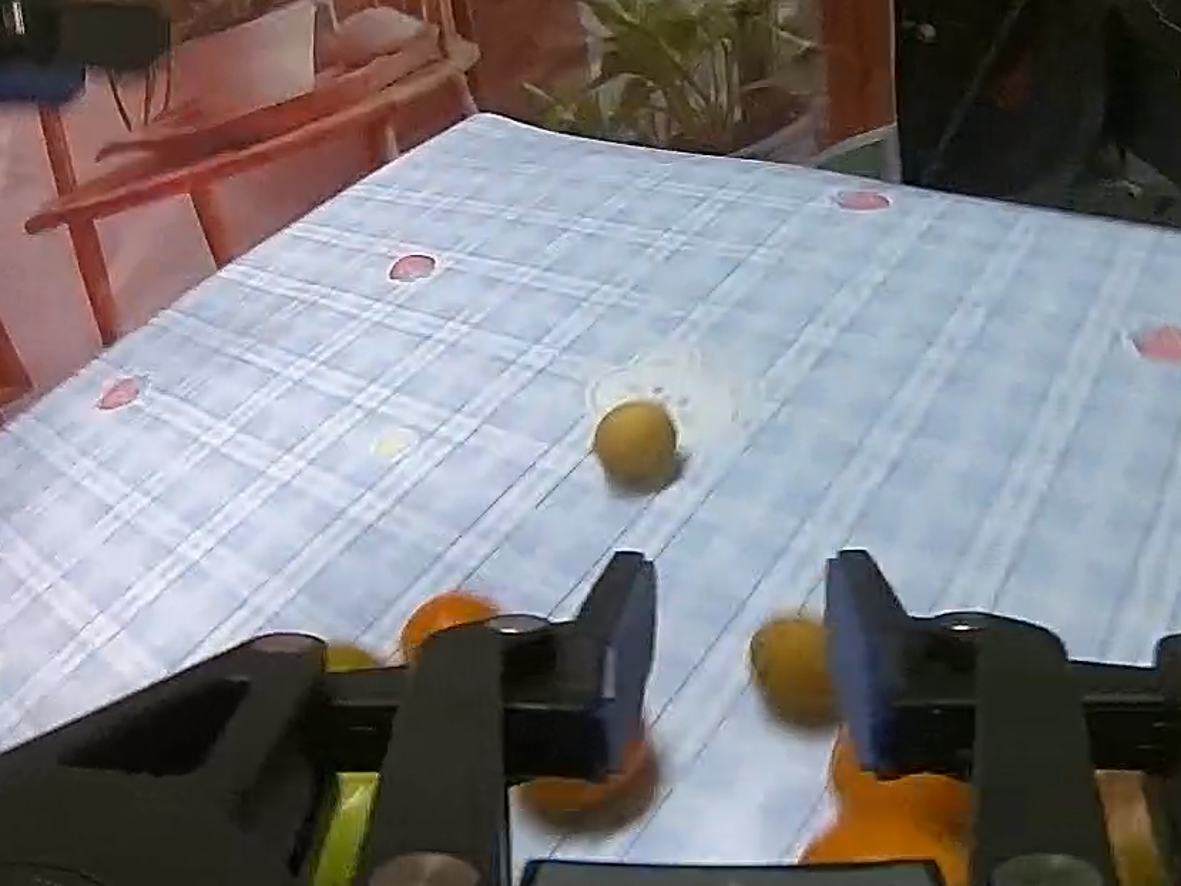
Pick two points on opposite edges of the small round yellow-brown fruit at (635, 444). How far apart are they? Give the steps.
True span ≈ 3.0 cm
Edge pixels: (635, 400), (635, 489)
Apparent span = 489 - 400 = 89 px
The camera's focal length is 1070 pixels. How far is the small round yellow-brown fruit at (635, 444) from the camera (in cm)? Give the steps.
Depth = focal length × true span / apparent span = 1070 × 3.0 / 89 = 36.1 cm
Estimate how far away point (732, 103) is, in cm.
117.5
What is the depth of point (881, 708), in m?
0.089
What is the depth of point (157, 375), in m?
0.466
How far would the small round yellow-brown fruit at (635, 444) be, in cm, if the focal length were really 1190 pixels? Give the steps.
Depth = focal length × true span / apparent span = 1190 × 3.0 / 89 = 40.1 cm
